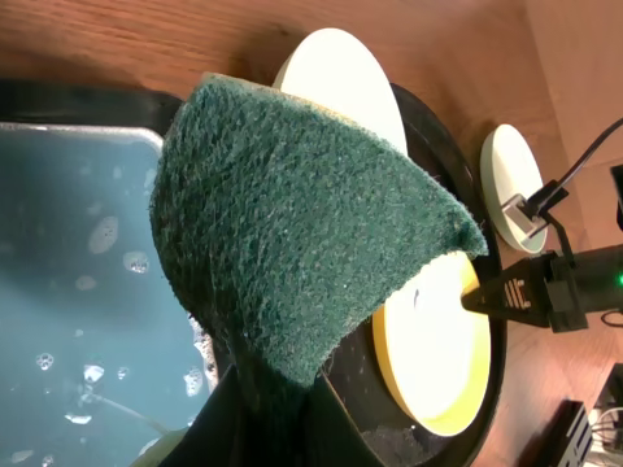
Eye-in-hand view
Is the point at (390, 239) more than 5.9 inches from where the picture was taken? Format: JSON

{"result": false}

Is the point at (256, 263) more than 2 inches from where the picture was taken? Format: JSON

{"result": true}

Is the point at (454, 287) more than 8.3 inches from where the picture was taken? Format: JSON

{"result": true}

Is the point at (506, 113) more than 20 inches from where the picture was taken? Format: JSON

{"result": true}

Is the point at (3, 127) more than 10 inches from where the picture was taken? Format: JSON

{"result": false}

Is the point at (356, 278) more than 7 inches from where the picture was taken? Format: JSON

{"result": false}

